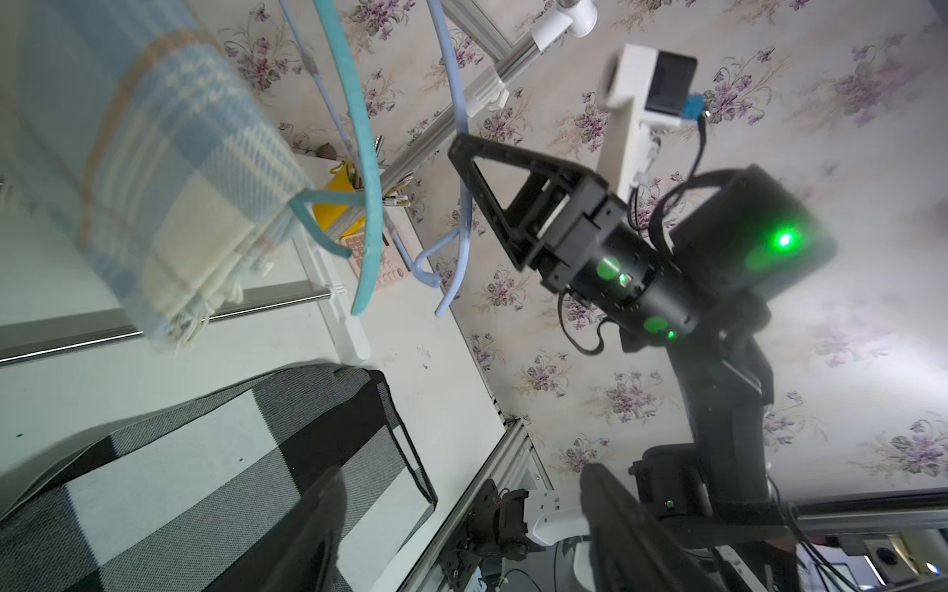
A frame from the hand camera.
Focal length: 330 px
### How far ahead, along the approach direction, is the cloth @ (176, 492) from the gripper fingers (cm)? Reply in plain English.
The fingertips would draw even with the cloth @ (176, 492) after a forward move of 15.3 centimetres.

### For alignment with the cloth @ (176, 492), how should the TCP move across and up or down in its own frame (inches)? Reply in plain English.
To center the cloth @ (176, 492) on the tool axis, the gripper moves 11.8 inches to the left and 9.3 inches down.

